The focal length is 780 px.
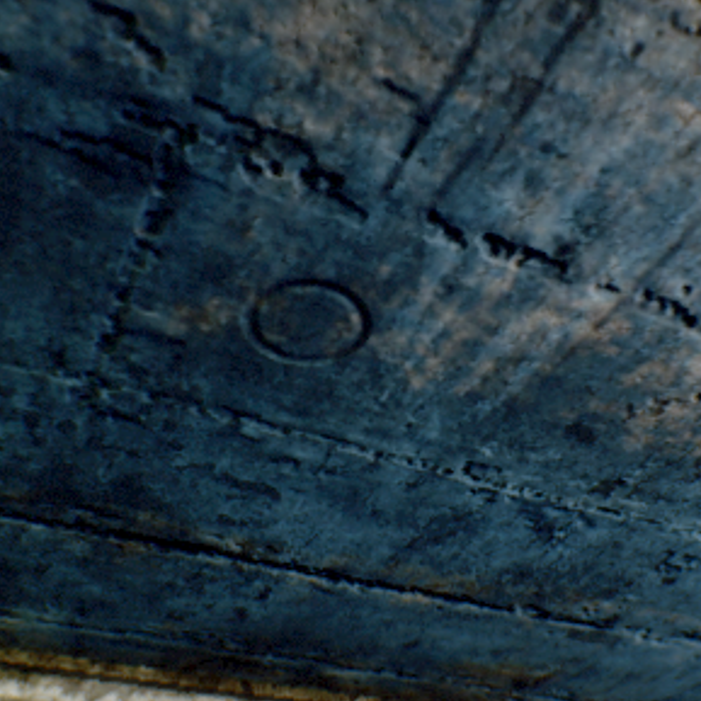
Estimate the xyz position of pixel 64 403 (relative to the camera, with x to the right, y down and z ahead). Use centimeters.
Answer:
(-30, 5, 86)

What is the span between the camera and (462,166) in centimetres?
60

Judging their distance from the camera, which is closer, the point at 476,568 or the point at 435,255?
the point at 435,255

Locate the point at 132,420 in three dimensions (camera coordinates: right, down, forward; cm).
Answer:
(-23, 7, 88)

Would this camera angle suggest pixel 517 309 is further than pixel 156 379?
No

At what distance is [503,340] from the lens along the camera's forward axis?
77cm

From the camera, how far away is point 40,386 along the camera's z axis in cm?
83

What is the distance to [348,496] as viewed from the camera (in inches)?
39.3

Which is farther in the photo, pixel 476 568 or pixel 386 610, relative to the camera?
pixel 386 610

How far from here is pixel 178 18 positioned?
0.51m

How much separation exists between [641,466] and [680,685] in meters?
0.82

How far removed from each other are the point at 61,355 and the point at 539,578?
76 centimetres

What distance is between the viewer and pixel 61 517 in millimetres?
1043

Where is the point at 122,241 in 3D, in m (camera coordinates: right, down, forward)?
(-0.19, -0.10, 0.67)

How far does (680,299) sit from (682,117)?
0.69 ft

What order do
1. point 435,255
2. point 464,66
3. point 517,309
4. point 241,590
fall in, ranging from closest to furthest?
1. point 464,66
2. point 435,255
3. point 517,309
4. point 241,590

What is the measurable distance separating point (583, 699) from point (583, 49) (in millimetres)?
1424

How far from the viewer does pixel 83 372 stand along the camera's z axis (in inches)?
32.0

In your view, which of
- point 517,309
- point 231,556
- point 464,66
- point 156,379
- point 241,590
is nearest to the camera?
point 464,66

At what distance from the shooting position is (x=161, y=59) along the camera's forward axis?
0.54 meters

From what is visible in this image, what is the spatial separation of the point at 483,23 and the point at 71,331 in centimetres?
48

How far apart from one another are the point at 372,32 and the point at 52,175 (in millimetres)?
283

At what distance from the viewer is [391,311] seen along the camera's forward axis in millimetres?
736
